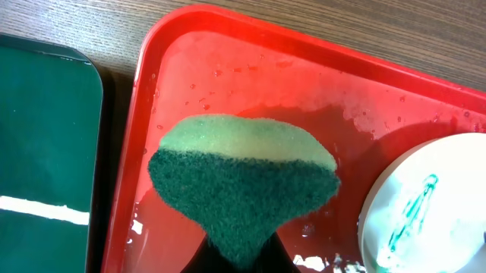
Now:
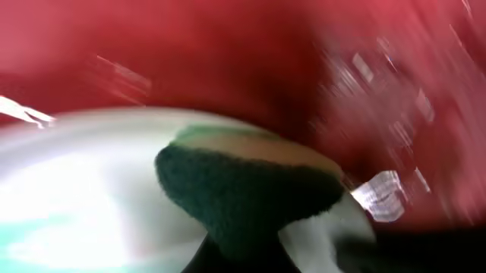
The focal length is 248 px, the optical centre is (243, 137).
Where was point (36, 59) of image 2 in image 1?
[309, 109]
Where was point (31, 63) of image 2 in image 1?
[307, 110]
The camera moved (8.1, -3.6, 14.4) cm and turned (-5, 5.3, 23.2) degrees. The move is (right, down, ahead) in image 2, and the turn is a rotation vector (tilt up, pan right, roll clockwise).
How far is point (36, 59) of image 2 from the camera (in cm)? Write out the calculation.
Match in image 1: (309, 109)
Lens distortion: small
Without the rotation = (309, 109) rotated by (5, -5.3, -23.2) degrees = (266, 69)
Disparity in x = 266 - 36 = 230 px
Pixels from centre = 266 - 243 = 23 px
Depth = (focal length · move right - pixels from centre · move ahead) / disparity = (248 · 8.1 - 23 · 14.4) / 230 = (2008.8 - 331.2) / 230 = 1677.6 / 230 = 7.3 cm
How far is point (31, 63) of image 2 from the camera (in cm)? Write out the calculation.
Match in image 1: (307, 110)
Lens distortion: small
Without the rotation = (307, 110) rotated by (5, -5.3, -23.2) degrees = (264, 70)
Disparity in x = 264 - 31 = 233 px
Pixels from centre = 264 - 243 = 21 px
Depth = (focal length · move right - pixels from centre · move ahead) / disparity = (248 · 8.1 - 21 · 14.4) / 233 = (2008.8 - 302.4) / 233 = 1706.4 / 233 = 7.3 cm
